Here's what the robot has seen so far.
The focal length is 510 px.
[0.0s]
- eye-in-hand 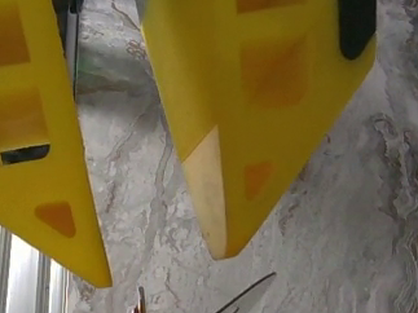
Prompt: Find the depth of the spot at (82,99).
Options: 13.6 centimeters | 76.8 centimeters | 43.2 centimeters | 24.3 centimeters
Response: 43.2 centimeters

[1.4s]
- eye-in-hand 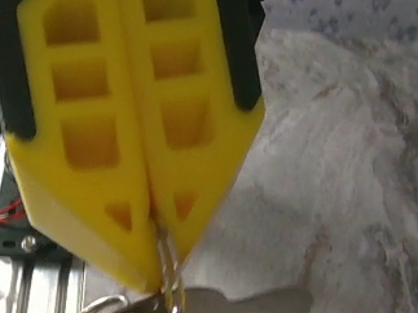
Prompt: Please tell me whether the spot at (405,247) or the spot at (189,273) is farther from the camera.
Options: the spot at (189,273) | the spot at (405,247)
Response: the spot at (405,247)

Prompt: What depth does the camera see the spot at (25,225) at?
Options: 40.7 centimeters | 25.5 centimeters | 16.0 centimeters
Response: 40.7 centimeters

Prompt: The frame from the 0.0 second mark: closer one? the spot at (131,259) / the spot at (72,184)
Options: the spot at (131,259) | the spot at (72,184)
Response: the spot at (72,184)

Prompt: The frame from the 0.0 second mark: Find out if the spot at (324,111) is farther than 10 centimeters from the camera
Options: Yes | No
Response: No

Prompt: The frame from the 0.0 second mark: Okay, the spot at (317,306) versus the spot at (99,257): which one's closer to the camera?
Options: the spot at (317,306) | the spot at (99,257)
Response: the spot at (99,257)

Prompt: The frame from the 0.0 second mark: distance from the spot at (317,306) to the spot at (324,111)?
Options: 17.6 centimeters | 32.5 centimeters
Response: 32.5 centimeters

